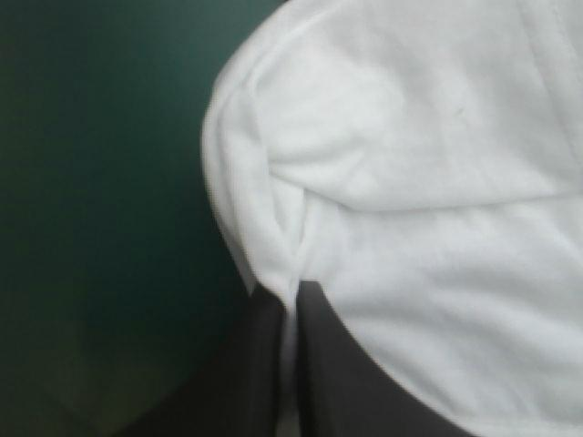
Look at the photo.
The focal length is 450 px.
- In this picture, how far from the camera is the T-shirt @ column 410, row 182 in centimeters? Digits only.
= 12.7
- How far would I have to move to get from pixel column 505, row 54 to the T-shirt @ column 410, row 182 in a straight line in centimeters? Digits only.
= 4.7
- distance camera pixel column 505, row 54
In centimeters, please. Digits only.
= 13.2
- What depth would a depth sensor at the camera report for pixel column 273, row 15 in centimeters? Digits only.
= 12.3
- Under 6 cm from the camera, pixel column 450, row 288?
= Nope.
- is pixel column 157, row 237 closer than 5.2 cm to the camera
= Nope.
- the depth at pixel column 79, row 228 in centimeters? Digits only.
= 11.6
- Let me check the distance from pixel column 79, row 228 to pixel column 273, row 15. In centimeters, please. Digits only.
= 7.6
